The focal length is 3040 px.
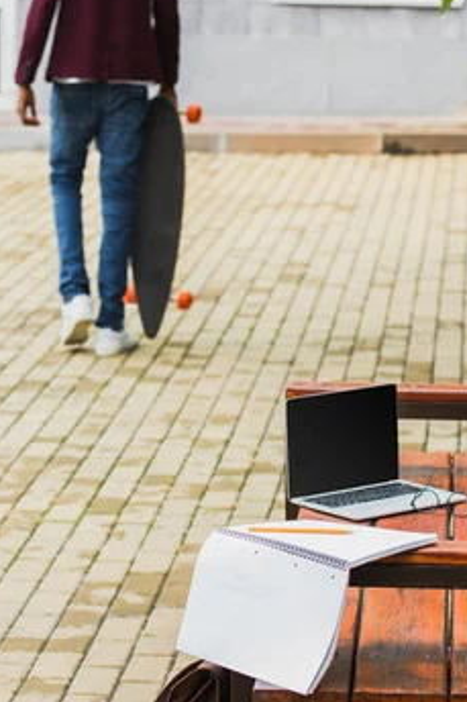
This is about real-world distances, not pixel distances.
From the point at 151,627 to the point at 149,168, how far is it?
16.7 feet

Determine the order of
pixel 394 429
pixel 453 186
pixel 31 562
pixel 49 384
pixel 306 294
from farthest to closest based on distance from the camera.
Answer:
pixel 453 186 > pixel 306 294 > pixel 49 384 > pixel 31 562 > pixel 394 429

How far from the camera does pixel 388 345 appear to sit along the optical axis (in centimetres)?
1332

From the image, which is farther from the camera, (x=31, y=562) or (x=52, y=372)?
(x=52, y=372)

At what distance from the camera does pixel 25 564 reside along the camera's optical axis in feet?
29.5

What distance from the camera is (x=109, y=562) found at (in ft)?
29.6

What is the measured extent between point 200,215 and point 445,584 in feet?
43.4

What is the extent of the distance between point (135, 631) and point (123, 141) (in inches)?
198

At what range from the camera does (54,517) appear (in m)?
9.68

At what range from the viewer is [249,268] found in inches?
636

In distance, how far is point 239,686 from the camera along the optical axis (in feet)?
19.2

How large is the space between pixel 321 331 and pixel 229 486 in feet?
12.2

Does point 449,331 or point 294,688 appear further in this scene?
point 449,331

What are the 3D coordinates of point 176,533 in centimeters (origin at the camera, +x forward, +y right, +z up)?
(940, -18, -56)

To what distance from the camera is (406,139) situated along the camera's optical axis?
76.0 ft

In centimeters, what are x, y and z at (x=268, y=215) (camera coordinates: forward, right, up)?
(1893, 22, 85)

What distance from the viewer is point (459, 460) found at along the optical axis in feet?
25.4

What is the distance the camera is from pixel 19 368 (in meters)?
12.7

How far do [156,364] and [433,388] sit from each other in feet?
17.9

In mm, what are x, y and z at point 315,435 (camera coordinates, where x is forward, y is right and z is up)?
(6793, 182, -189)

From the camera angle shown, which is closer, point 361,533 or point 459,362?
point 361,533

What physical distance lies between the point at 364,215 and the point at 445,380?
6.64 m

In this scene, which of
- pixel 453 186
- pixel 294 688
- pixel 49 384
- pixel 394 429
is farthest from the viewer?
pixel 453 186
